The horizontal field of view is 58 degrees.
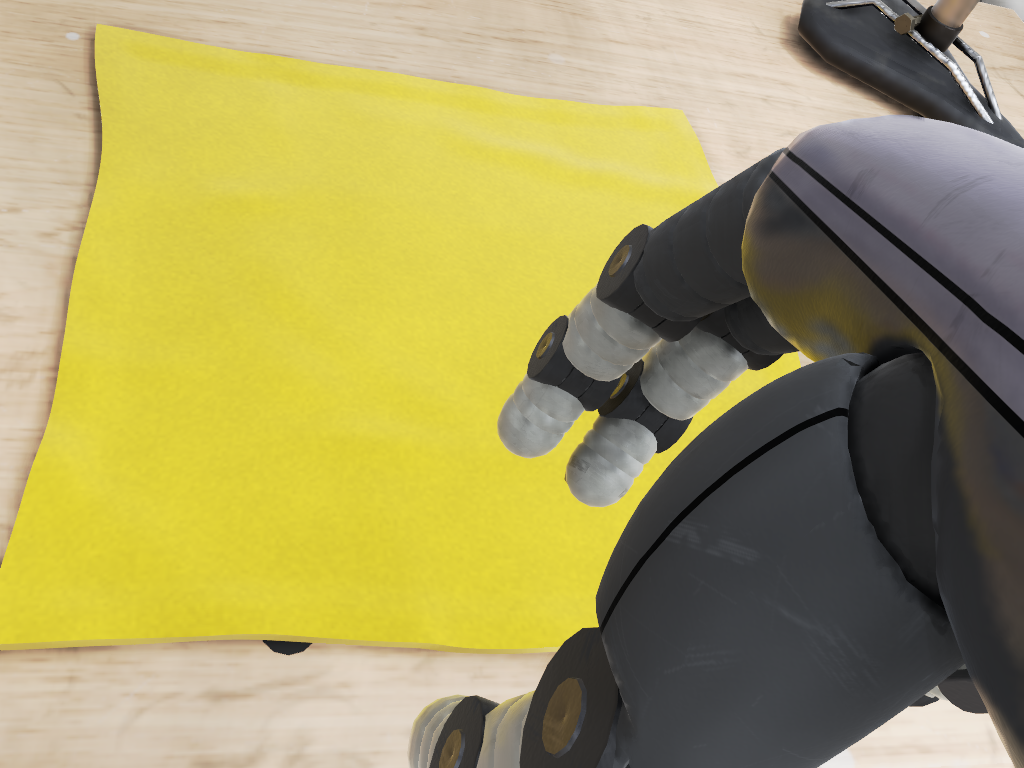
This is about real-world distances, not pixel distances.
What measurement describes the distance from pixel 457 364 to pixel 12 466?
0.554ft

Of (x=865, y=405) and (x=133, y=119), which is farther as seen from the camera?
(x=133, y=119)

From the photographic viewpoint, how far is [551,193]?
476 millimetres

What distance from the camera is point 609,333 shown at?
0.167 m

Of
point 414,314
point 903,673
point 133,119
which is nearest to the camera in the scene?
point 903,673

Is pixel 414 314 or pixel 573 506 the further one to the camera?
pixel 414 314

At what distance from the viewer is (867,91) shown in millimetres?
642

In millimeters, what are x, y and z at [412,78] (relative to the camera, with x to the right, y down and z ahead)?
(-54, -166, 503)

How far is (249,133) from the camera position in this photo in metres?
0.444

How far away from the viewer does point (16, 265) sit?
366 millimetres

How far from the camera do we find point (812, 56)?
652 mm

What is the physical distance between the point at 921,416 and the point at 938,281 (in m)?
0.012

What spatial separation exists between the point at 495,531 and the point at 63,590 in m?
0.145

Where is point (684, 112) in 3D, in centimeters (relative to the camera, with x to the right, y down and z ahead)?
(10.5, -16.5, 56.4)

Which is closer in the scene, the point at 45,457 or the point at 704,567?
the point at 704,567

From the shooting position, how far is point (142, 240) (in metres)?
0.386

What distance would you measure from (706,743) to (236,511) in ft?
0.867

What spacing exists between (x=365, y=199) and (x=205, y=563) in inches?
7.78

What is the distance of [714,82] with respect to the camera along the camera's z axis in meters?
0.595

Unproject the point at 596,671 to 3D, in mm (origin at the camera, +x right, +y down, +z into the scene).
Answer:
(9, 31, 99)

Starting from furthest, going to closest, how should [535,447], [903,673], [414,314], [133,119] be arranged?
[133,119] → [414,314] → [535,447] → [903,673]

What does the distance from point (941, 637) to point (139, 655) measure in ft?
0.887

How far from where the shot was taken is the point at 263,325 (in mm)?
375
